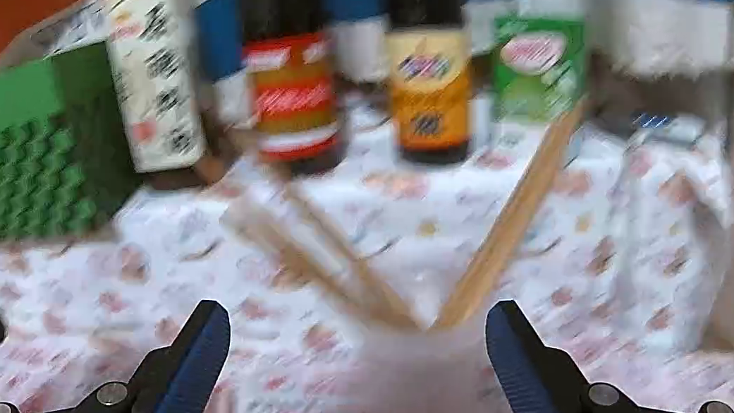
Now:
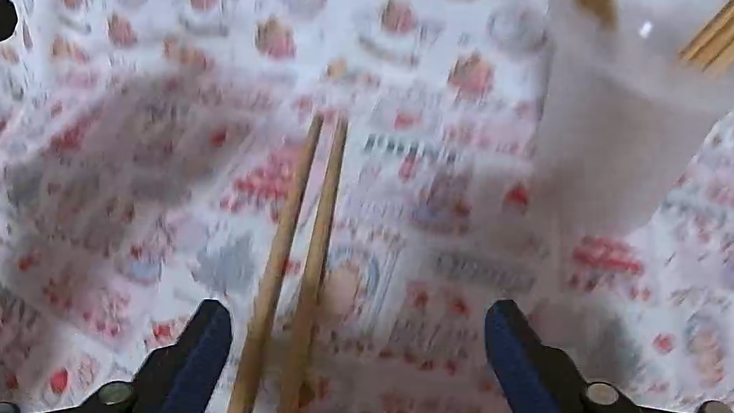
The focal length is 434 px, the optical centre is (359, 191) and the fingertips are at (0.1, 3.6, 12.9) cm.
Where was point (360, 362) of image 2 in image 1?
out of view
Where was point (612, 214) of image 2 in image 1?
out of view
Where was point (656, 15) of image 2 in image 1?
[440, 262]
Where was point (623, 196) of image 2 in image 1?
[437, 406]
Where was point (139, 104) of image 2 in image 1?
[80, 383]
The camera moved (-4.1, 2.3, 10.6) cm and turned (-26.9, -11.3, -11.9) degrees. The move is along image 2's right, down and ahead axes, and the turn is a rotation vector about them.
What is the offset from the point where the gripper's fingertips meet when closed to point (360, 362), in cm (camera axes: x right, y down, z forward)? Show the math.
Same point in image 1: out of view, so can't triangulate
Depth by eye ≈ 15.9 cm
Right of the camera ≈ 0.0 cm
Down from the camera ≈ 6.6 cm
Offset = (right, down, depth) - fingertips = (0.0, 6.6, 15.9) - (0.1, 3.6, 12.9) = (-0.1, 3.0, 3.0) cm
Would the fingertips close on that exact spot? no
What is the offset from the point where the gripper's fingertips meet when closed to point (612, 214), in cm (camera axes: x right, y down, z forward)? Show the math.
Same point in image 1: out of view, so can't triangulate
Depth by eye ≈ 18.6 cm
Right of the camera ≈ 12.4 cm
Down from the camera ≈ 1.1 cm
Offset = (right, down, depth) - fingertips = (12.4, 1.1, 18.6) - (0.1, 3.6, 12.9) = (12.3, -2.5, 5.7) cm
Would the fingertips close on that exact spot? no
